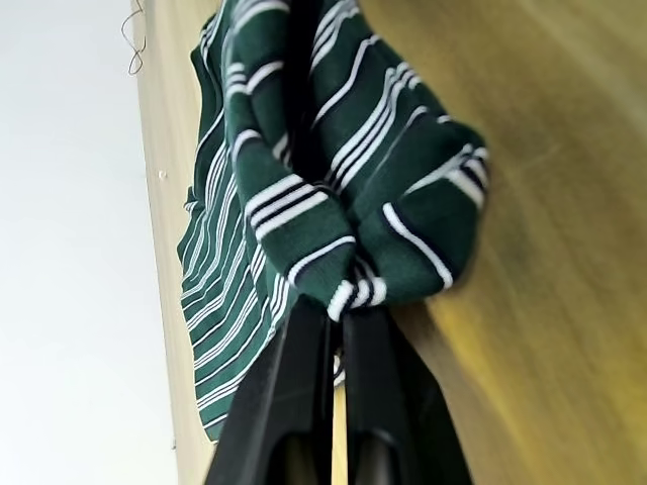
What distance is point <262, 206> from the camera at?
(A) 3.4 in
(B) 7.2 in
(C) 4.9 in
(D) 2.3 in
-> (A) 3.4 in
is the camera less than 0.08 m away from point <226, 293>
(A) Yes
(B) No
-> (B) No
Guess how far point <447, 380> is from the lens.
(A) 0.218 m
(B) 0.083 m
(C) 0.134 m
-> (B) 0.083 m
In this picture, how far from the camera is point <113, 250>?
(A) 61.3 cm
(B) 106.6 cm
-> (A) 61.3 cm
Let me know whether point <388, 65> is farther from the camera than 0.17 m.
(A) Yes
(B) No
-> (B) No
